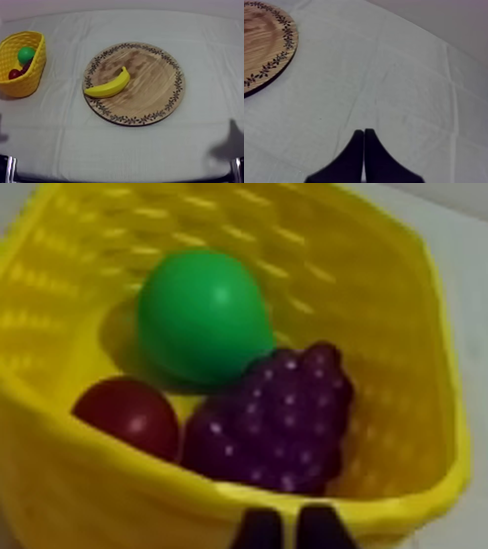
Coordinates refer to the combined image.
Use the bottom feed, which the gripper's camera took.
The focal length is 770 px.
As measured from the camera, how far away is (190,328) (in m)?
0.360

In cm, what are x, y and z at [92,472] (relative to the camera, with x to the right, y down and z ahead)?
(-4.6, 3.2, 22.6)

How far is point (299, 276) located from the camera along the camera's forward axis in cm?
40.4

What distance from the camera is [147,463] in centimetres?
22.0

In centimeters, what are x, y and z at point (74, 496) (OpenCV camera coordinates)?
(-5.4, 4.2, 23.8)

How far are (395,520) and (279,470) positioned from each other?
0.276 ft

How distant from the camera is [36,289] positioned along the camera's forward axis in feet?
1.056

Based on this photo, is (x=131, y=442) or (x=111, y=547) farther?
(x=131, y=442)

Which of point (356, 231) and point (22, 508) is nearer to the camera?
point (22, 508)

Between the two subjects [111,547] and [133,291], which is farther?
[133,291]

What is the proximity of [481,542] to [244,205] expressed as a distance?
21.3 centimetres

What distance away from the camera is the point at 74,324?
1.239 feet

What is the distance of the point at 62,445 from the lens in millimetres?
224

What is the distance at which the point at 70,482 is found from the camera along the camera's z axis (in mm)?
234

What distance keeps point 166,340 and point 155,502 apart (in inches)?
5.86

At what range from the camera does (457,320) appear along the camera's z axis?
51.6 centimetres

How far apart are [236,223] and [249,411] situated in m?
0.129
